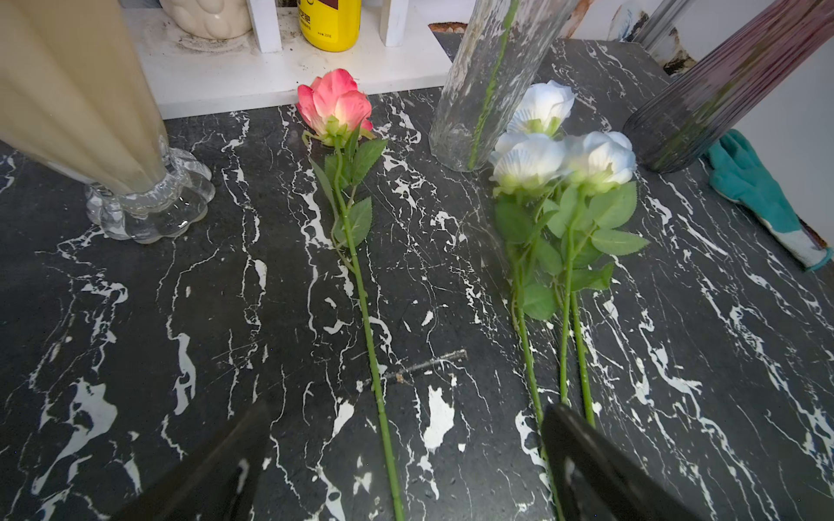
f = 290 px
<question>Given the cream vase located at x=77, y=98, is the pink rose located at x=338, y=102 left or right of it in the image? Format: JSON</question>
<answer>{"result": "right"}</answer>
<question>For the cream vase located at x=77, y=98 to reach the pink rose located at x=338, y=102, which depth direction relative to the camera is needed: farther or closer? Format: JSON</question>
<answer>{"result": "farther"}</answer>
